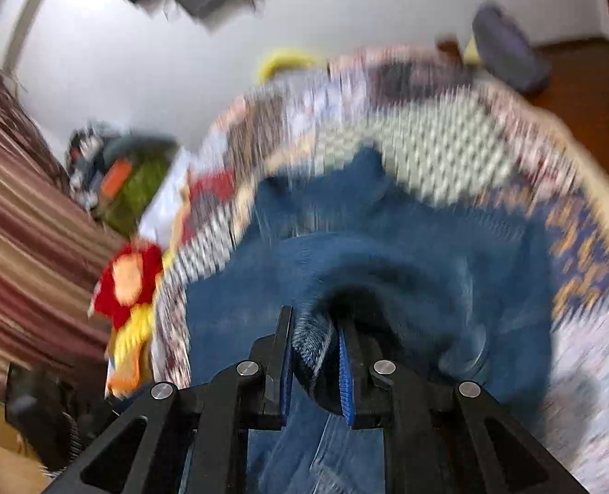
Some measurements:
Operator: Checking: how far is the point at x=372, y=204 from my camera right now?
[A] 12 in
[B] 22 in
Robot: A
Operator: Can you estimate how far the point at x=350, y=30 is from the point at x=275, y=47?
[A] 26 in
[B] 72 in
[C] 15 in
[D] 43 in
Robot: C
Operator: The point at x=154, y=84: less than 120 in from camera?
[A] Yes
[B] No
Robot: A
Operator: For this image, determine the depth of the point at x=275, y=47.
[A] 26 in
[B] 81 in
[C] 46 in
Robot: C
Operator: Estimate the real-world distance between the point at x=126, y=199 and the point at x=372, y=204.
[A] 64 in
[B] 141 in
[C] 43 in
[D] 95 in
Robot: A
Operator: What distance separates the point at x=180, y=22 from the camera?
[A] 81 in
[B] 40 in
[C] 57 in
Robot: B
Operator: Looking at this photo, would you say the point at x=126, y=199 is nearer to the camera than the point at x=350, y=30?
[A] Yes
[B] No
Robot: B
